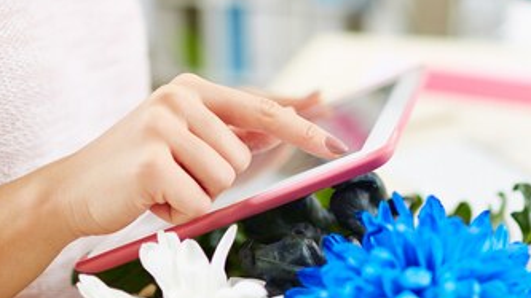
Prompt: camera to the tablet computer distance pls
Response: 67.8 cm

Prompt: camera to the pink tablet case at column 257, row 201 distance pls
Response: 62.5 cm

Prompt: camera to the spot at column 176, row 131 distance pls
Response: 62.4 cm

Prompt: camera to the spot at column 56, row 235 distance pls
Response: 64.1 cm

Prompt: camera to the spot at column 109, row 207 distance pls
Response: 62.7 cm

Prompt: camera to the spot at column 3, row 244 distance pls
Response: 64.2 cm

